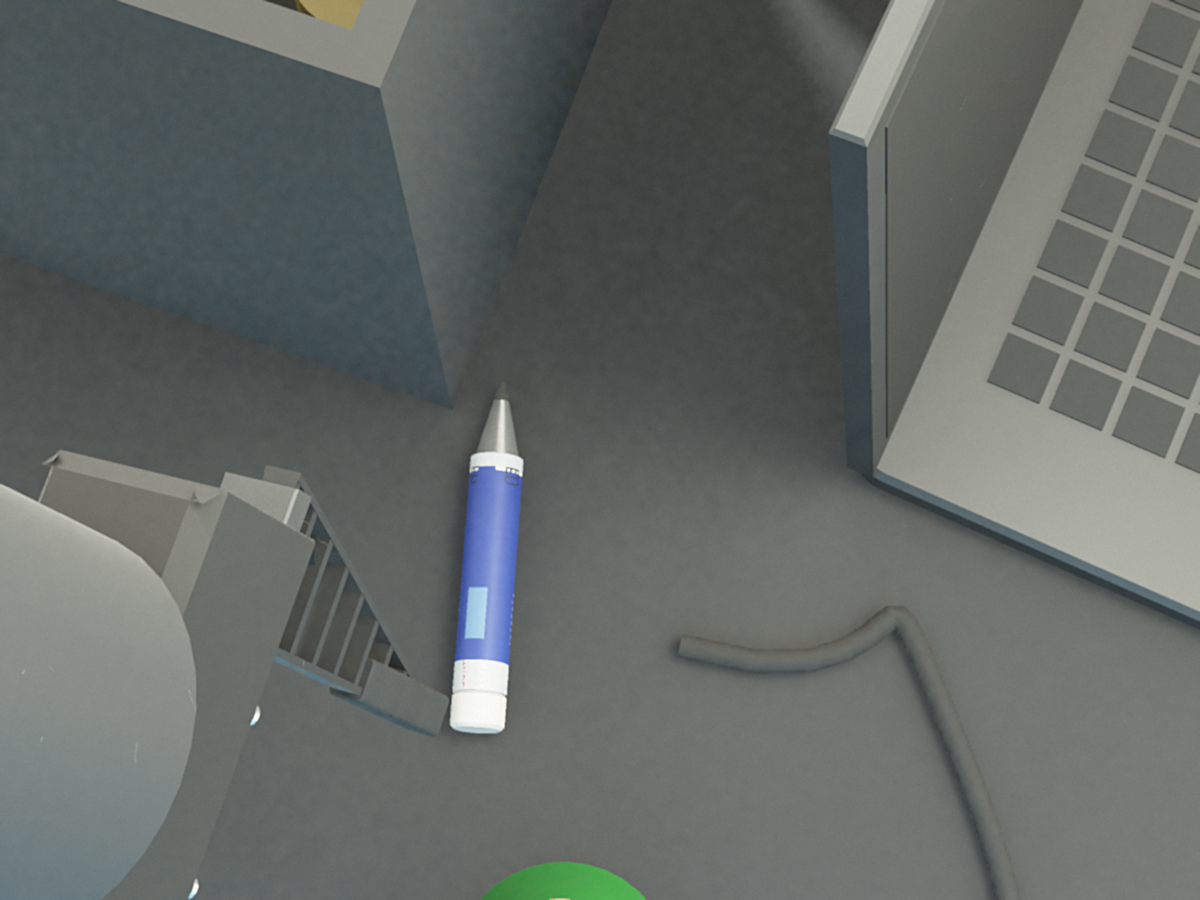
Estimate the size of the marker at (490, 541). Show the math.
True span ≈ 10.0 cm
Endpoints: (476, 732), (503, 383)
Apparent span = sqrt((503 - 476)^2 + (732 - 383)^2) = 350 px
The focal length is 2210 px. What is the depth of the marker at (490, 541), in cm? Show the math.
Distance from the camera = focal length * true span / apparent span = 2210 * 10.0 / 350 = 63.1 cm
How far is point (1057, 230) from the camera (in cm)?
63.7
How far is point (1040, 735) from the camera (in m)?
0.612
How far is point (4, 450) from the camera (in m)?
0.633
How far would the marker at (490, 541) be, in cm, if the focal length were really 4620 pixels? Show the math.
Distance from the camera = focal length * true span / apparent span = 4620 * 10.0 / 350 = 132.0 cm
